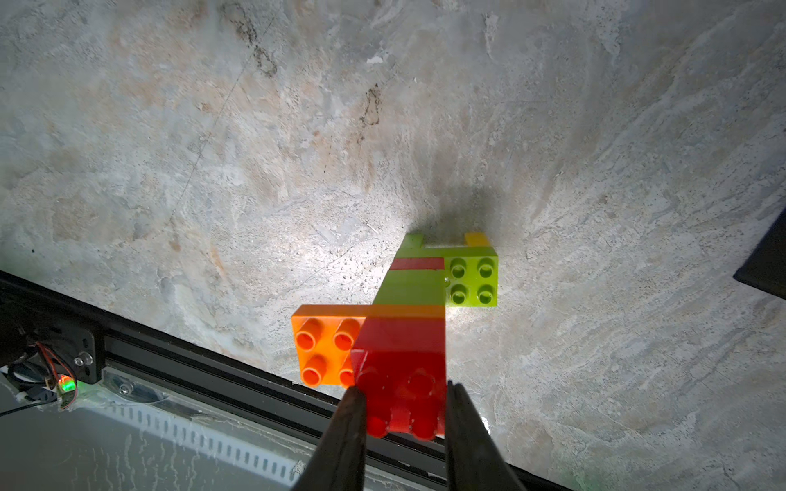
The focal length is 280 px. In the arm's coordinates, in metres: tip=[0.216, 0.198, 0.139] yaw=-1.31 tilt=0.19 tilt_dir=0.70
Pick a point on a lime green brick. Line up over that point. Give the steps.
Lime green brick: pixel (410, 287)
Spot straight below the gripper: (402, 400)
Error right in the picture ≈ -0.001 m
Error up in the picture ≈ 0.017 m
Picture right, in the arm's axes = (cos(yaw), sin(yaw)) = (cos(-1.31), sin(-1.31)) = (0.258, -0.966)
Picture up, in the arm's axes = (-sin(yaw), cos(yaw)) = (0.966, 0.258)
Move = error right * picture right + error up * picture up = -0.001 * (0.258, -0.966) + 0.017 * (0.966, 0.258) = (0.016, 0.005) m
Goal = tip + move = (0.216, 0.198) + (0.016, 0.005) = (0.232, 0.203) m
Length of the move = sqrt(0.016^2 + 0.005^2) = 0.017 m
Lined up already (within 0.02 m)? 0.017 < 0.02, so yes
